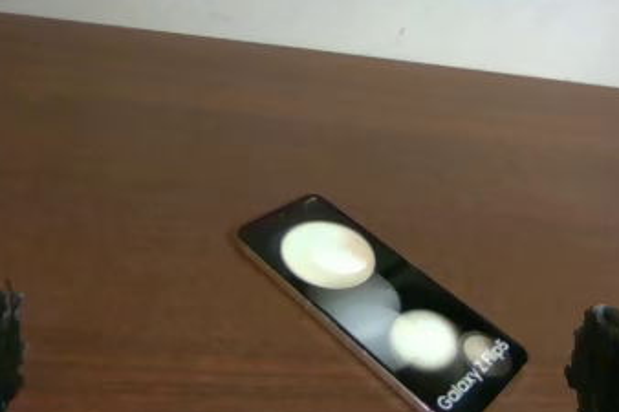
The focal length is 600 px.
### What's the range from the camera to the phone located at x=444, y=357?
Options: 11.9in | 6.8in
11.9in

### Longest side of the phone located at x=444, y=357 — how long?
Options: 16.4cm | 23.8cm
16.4cm

